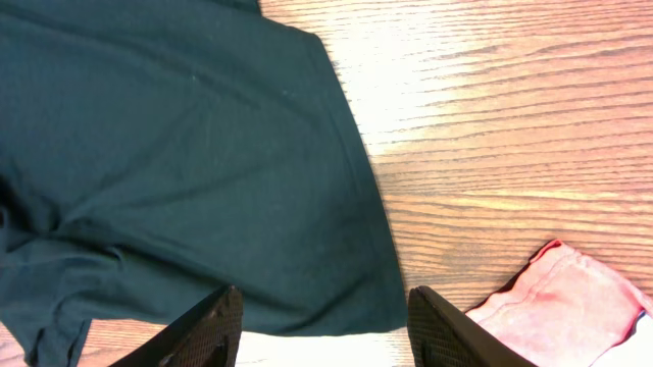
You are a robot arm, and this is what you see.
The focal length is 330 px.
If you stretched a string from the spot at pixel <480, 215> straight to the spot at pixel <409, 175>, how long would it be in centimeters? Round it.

7 cm

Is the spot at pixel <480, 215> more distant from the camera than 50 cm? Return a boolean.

False

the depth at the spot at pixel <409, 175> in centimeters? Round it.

29 cm

